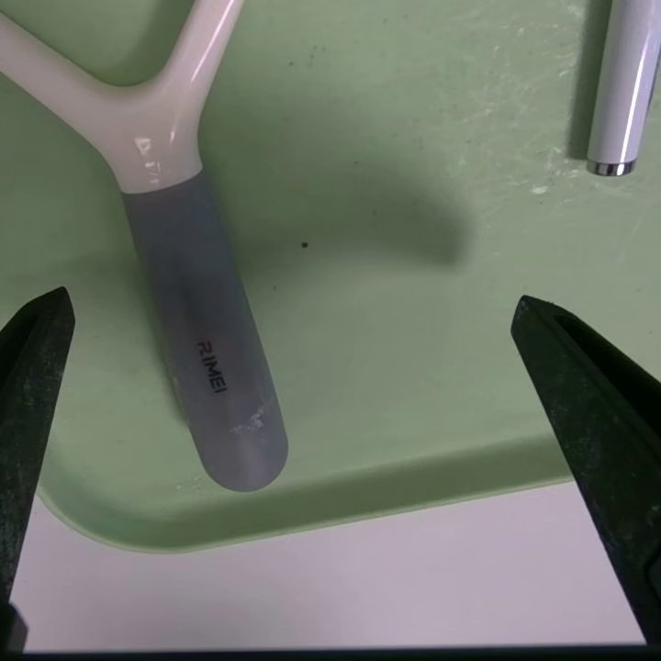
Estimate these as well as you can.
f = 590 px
Which half of the photo should I crop off to keep the grey handle, right or left?
right
Should the camera pan left to bring the grey handle to the centre of the shot?
yes
